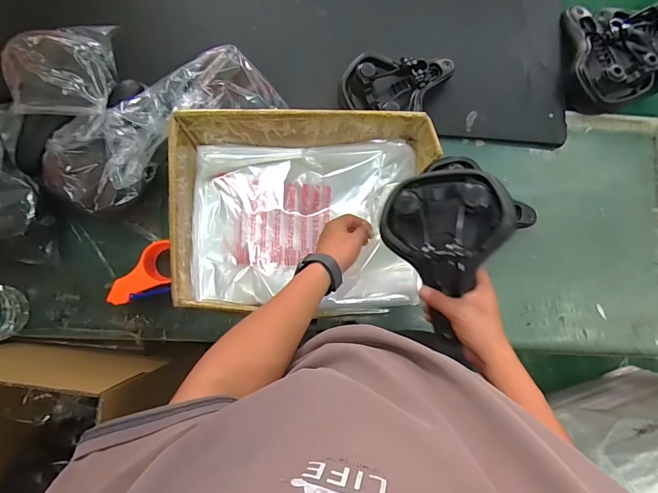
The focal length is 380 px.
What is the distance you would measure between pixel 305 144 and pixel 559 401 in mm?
1327

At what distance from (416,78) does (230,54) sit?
353 millimetres

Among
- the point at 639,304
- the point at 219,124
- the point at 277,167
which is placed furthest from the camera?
the point at 639,304

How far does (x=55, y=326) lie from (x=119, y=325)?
122 mm

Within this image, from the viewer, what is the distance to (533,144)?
84.1 cm

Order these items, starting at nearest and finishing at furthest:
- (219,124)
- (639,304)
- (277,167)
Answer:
(219,124) < (277,167) < (639,304)

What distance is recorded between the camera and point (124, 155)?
67.6 cm

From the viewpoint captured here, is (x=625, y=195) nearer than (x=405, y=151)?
No

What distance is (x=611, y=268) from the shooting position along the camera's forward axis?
829mm

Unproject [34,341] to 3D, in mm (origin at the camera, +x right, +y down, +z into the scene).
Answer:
(-577, 187, 752)

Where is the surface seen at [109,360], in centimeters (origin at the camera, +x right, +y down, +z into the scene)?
(-40.9, 21.3, 71.8)

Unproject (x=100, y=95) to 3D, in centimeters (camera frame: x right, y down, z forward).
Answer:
(-38.9, -25.8, 65.6)

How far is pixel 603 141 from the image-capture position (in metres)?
0.851

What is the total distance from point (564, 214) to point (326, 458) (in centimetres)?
82.1

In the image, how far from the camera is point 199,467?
0.645ft

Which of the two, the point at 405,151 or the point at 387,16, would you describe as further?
the point at 387,16

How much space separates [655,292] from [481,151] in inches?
18.71

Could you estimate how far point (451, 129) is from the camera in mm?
840

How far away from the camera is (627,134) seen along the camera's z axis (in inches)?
33.62

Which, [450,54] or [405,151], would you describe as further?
[450,54]

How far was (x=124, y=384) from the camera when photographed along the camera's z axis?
0.589 metres

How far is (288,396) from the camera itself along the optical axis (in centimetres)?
26.5

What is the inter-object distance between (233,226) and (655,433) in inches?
45.84
